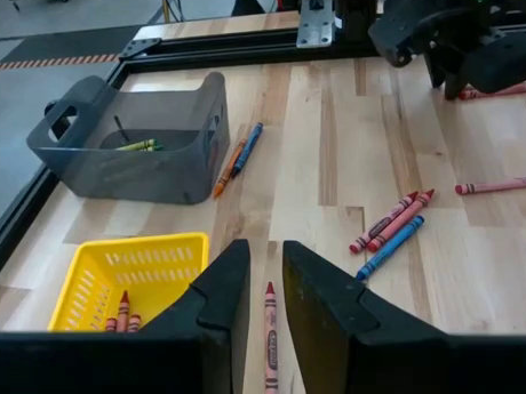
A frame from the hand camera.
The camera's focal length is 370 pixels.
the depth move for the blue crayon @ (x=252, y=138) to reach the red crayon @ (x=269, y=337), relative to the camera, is closer
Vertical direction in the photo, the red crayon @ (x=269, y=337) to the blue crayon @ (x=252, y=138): up.
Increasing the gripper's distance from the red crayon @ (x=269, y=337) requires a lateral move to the left.
